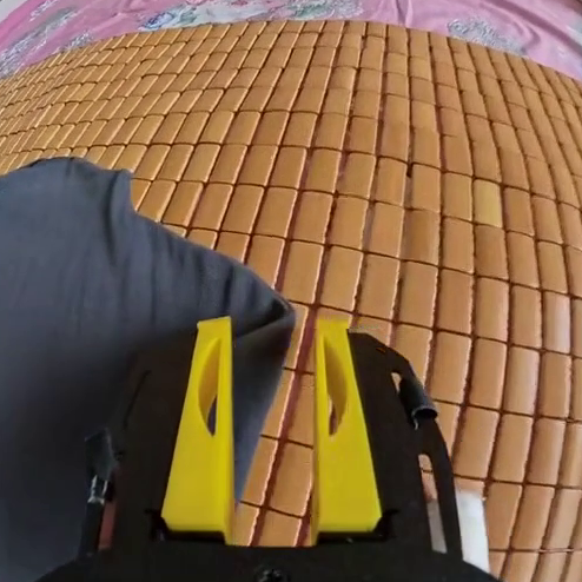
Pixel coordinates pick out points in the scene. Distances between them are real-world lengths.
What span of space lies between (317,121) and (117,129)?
0.20 m

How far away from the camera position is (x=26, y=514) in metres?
0.15

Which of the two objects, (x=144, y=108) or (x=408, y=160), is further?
(x=144, y=108)

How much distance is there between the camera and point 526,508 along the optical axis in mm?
139

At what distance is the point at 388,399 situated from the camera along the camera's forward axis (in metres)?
0.08

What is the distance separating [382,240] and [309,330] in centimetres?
7.6

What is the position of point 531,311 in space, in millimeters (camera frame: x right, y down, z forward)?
(158, 10, 183)

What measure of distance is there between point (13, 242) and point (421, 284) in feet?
1.12

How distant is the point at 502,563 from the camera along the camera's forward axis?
5.01 inches

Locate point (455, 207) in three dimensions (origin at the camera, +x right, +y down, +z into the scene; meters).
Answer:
(0.117, -0.060, 0.217)

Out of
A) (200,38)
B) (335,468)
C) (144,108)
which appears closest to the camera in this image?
(335,468)

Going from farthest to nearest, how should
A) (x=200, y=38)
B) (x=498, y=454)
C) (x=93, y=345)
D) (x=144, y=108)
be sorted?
(x=200, y=38) → (x=144, y=108) → (x=93, y=345) → (x=498, y=454)

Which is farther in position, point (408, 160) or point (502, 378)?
point (408, 160)

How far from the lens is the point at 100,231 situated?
0.23 metres

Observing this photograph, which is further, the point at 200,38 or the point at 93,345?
the point at 200,38

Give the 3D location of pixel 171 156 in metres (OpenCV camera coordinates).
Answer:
(-0.102, -0.118, 0.263)

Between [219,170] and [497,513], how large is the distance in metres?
0.30

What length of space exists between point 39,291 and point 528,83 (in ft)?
1.73

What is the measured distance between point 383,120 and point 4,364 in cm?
36.7

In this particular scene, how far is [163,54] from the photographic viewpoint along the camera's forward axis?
0.34m

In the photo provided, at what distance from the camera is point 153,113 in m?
0.29

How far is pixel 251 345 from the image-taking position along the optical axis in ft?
0.62

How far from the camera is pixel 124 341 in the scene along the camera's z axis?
0.651 ft
